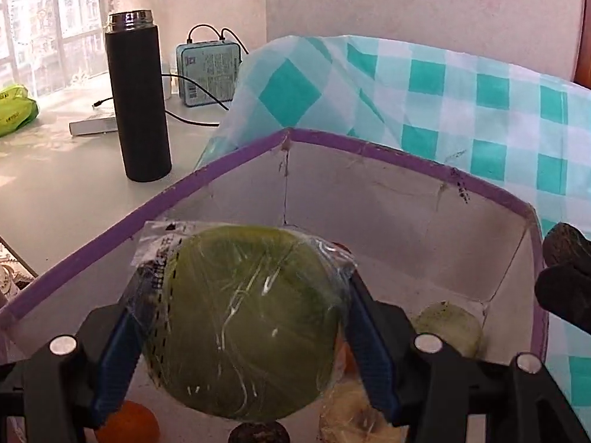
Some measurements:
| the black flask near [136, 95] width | 0.063m |
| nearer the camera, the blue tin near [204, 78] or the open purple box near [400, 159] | The open purple box |
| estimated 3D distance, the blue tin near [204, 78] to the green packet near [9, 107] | 0.430m |
